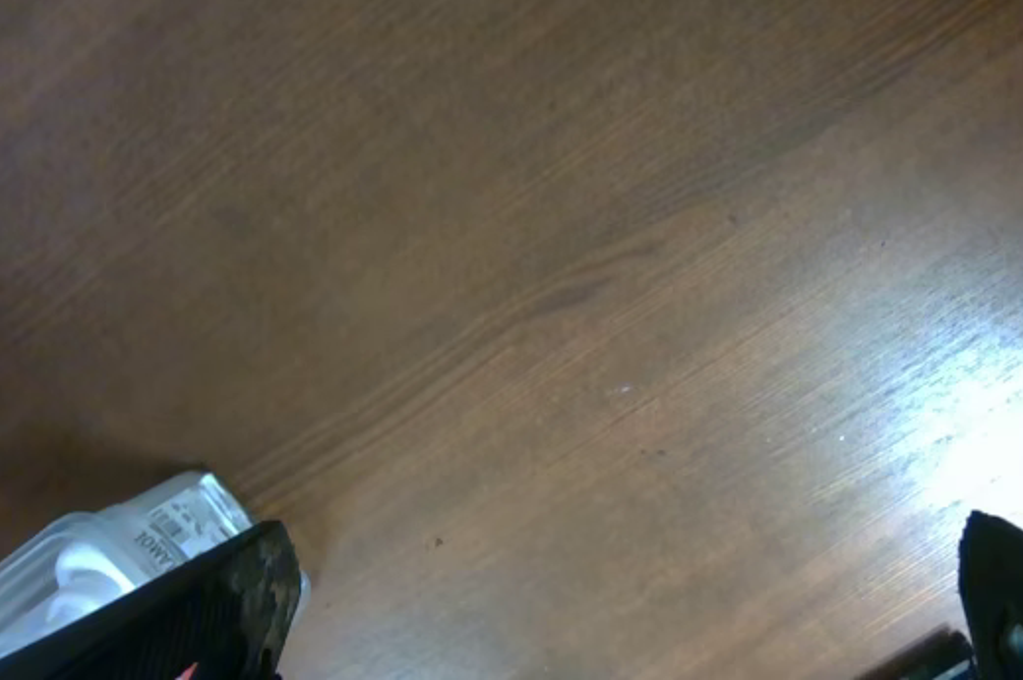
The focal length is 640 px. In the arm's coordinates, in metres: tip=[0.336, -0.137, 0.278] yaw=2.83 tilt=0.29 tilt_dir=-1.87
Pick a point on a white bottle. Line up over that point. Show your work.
White bottle: at (105, 551)
Where the gripper would land: (608, 314)
Offset right in the image: about -0.240 m
Offset up in the image: about -0.105 m
Image right, in the arm's axes = (cos(yaw), sin(yaw)) = (cos(2.83), sin(2.83)) = (-0.952, 0.307)
Image up, in the arm's axes = (-sin(yaw), cos(yaw)) = (-0.307, -0.952)
Move = offset right * image right + offset up * image up = -0.240 * (-0.952, 0.307) + (-0.105) * (-0.307, -0.952) = (0.261, 0.026) m
New position = tip + move = (0.336, -0.137) + (0.261, 0.026) = (0.597, -0.111) m
Length of the move = sqrt(0.261^2 + 0.026^2) = 0.262 m
Already lined up (within 0.02 m)? 0.262 >= 0.02, so no
